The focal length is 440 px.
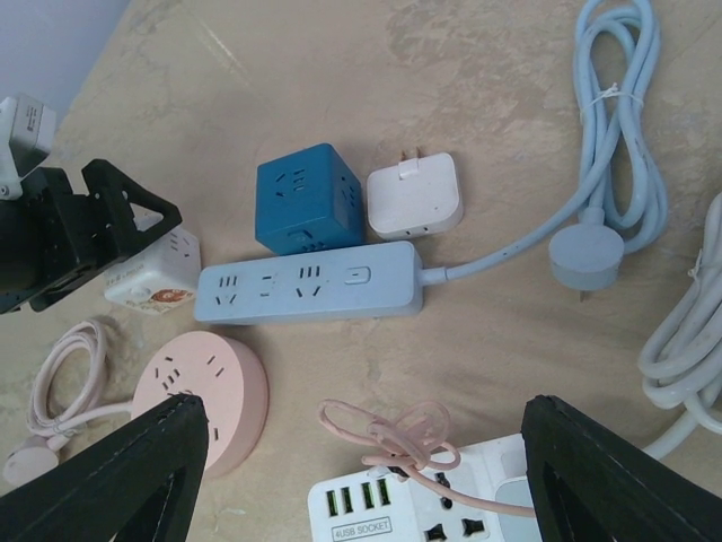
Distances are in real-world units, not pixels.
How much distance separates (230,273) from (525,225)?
0.211 metres

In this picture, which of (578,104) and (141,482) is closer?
(141,482)

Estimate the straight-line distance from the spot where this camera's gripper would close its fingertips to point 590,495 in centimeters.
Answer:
4.5

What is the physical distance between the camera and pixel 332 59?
0.413 m

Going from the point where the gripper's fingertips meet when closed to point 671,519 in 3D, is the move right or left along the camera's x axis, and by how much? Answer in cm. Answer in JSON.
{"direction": "right", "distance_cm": 3.6}

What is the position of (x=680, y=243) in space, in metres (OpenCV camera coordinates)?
(0.179, -0.014, 0.244)

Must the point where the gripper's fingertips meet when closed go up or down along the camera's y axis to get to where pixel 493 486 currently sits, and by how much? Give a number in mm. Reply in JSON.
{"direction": "down", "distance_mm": 72}

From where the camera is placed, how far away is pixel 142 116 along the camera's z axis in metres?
0.508

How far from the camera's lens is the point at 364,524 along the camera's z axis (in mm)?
230

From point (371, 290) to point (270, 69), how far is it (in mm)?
288

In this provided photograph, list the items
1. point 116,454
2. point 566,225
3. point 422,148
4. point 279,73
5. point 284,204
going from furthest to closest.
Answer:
point 279,73, point 422,148, point 284,204, point 566,225, point 116,454

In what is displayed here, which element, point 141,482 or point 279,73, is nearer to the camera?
point 141,482

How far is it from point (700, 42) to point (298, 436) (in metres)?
0.365

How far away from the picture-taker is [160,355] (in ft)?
1.077

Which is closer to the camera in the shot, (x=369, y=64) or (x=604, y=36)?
(x=604, y=36)

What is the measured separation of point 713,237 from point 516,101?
0.525 ft

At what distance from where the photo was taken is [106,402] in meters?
0.373

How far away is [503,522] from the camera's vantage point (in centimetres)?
16.9

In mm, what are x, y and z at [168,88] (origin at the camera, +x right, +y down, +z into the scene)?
(-222, -208, 506)

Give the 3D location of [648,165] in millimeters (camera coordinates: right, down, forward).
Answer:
(159, -57, 242)

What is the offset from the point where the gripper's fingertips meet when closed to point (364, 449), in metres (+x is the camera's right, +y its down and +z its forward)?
(0.002, 0.079, 0.178)

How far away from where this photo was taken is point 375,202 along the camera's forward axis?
0.316m

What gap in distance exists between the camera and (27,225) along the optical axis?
0.259 metres

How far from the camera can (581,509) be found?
0.078 metres

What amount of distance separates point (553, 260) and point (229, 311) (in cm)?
21.8

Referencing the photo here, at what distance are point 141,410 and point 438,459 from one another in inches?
8.58

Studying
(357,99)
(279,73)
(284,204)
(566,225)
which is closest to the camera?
(566,225)
